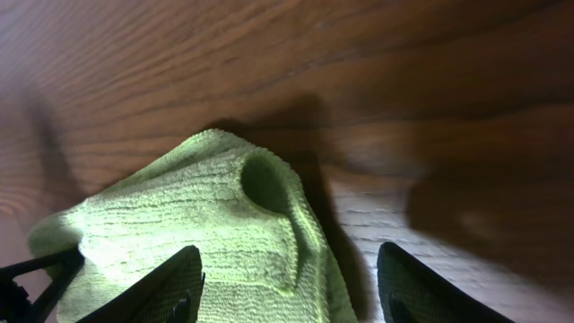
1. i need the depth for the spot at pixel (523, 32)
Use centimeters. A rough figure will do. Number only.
8
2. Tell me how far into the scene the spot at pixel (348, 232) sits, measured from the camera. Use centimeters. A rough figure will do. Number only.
12
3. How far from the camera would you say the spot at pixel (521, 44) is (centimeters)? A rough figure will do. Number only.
8
